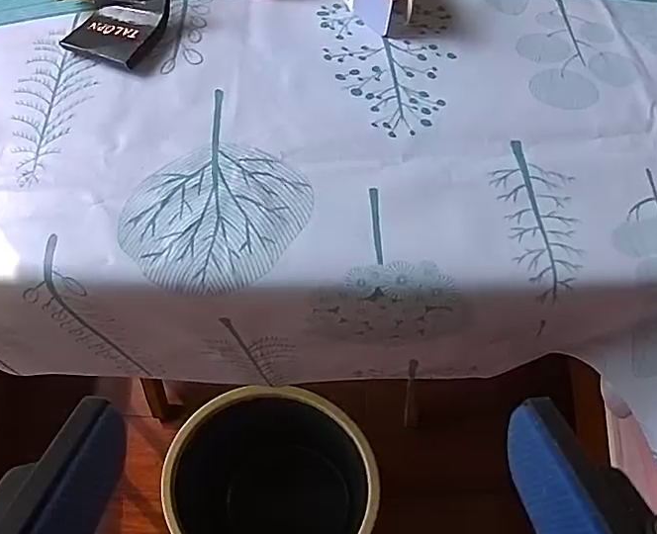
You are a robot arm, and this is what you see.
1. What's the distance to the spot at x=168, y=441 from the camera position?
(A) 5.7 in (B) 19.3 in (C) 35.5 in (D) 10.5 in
C
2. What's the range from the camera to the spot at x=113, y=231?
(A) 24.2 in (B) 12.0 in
B
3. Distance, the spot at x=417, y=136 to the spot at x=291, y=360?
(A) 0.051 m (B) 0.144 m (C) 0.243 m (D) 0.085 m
B
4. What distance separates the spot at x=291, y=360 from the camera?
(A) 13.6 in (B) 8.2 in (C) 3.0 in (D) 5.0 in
A
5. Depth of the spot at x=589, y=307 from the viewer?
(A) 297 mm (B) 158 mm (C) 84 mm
A
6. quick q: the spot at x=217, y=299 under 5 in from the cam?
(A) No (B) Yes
A
